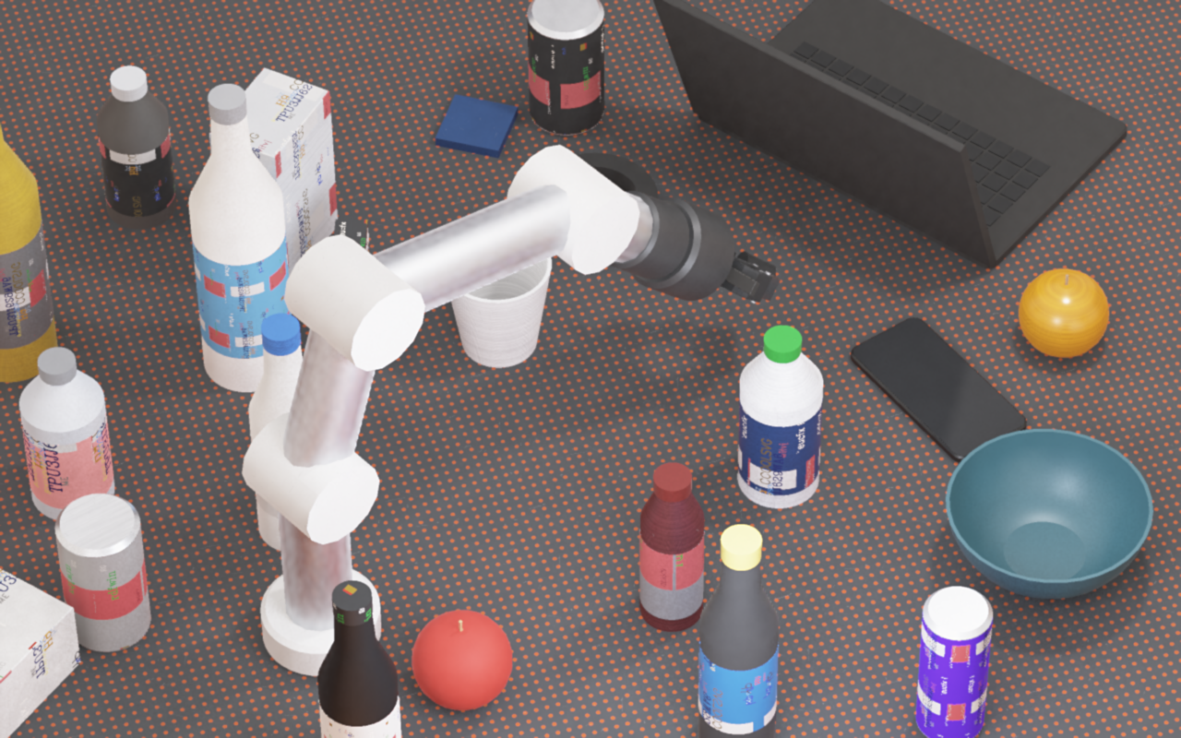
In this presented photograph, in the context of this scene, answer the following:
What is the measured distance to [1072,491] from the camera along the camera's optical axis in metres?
3.841

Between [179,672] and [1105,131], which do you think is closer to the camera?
[179,672]

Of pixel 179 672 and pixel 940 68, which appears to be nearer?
pixel 179 672

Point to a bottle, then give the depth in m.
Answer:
[236,246], 3.823 m

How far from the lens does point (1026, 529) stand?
150.83 inches

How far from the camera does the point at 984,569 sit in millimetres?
3740

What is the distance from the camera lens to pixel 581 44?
4.078 metres

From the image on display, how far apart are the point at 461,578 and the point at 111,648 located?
0.286m

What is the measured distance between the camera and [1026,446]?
383.4 cm

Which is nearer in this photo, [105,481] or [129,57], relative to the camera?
[105,481]

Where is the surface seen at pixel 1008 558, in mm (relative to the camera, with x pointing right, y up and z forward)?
(335, -152, 3810)

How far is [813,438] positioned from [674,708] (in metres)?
0.259

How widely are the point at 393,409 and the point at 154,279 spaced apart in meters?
0.257

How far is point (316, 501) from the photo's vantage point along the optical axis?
3.584 m

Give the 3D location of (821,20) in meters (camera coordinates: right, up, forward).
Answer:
(0.206, 0.311, 4.240)

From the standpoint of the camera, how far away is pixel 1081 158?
13.504ft

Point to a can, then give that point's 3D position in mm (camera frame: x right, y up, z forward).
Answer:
(103, 571), at (-377, -157, 3680)

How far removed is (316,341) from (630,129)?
0.689m

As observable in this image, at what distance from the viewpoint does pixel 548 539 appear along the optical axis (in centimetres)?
383.3
